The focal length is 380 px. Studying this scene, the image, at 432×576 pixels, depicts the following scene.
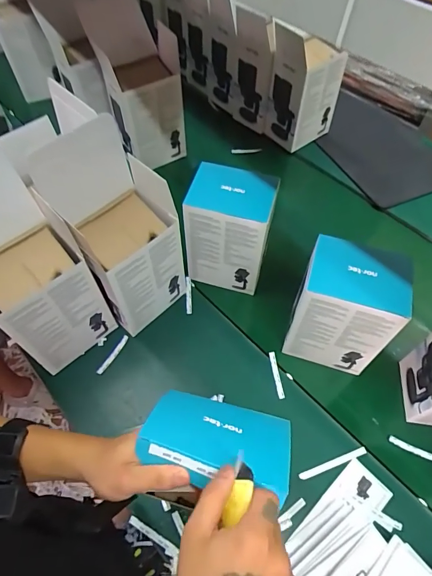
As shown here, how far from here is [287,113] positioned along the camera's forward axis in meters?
1.002

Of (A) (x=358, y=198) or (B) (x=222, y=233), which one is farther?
(A) (x=358, y=198)

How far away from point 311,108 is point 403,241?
1.410 feet

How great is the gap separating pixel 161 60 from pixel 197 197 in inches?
17.76

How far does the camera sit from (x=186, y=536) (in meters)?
0.298

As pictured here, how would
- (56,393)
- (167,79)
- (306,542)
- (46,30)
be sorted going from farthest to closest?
1. (46,30)
2. (167,79)
3. (56,393)
4. (306,542)

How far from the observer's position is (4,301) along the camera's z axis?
53.4 centimetres

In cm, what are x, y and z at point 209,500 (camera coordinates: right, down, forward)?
(-0.6, 17.7, 31.4)

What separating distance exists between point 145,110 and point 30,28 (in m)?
0.414

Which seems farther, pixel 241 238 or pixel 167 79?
pixel 167 79

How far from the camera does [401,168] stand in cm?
111.3

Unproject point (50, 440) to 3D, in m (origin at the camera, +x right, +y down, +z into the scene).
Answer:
(-0.168, 0.155, 0.382)

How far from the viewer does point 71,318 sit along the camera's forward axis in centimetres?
63.3

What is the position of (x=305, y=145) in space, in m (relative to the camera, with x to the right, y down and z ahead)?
(0.259, -0.414, 1.089)

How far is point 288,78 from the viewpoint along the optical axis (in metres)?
0.924

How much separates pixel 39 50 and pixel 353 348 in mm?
1077

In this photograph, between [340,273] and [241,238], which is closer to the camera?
[340,273]

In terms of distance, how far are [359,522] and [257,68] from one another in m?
1.024

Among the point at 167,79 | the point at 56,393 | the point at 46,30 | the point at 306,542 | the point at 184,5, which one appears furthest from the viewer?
the point at 184,5

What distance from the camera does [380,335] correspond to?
1.917 ft

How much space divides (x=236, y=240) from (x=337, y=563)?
520mm

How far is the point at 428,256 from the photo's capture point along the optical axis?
0.960 m

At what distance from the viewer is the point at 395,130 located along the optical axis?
1.132 meters
